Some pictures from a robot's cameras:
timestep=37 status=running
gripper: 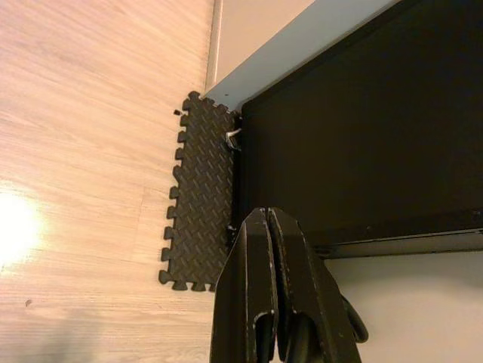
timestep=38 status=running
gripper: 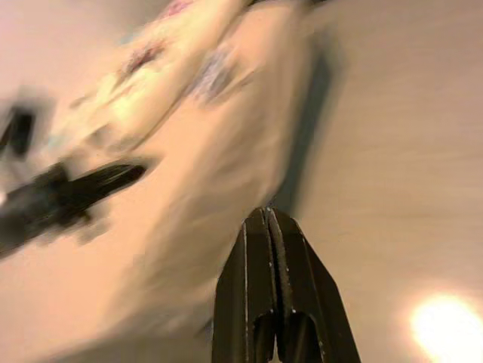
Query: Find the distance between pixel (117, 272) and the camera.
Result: 53.0 cm
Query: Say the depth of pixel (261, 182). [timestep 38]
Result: 78.5 cm
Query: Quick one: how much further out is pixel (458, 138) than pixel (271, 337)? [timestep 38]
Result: 76.0 cm
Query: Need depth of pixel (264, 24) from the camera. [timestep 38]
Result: 89.8 cm
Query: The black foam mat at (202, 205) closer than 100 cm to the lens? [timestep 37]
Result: yes
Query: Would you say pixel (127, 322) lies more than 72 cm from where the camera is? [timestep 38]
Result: no
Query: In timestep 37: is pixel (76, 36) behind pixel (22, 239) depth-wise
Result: yes
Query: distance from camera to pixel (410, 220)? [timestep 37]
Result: 52.7 cm
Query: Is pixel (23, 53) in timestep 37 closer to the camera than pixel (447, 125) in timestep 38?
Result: yes
